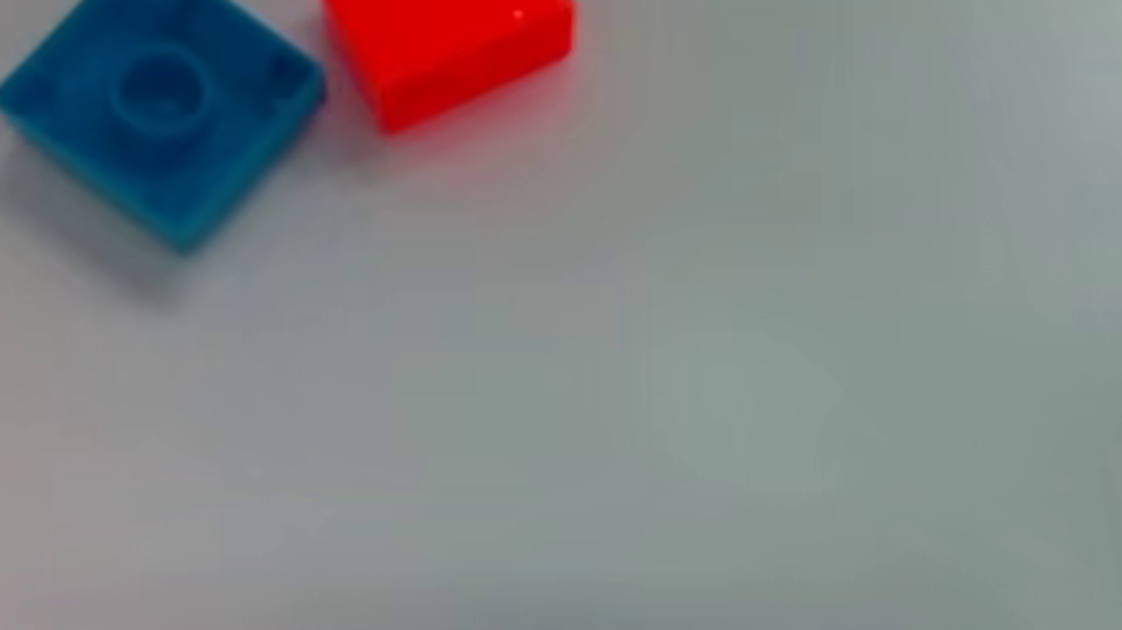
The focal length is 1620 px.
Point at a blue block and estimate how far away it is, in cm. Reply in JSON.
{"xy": [160, 91], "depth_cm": 22.9}
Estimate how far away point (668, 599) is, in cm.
23.0
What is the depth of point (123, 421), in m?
0.226
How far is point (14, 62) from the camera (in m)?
0.236
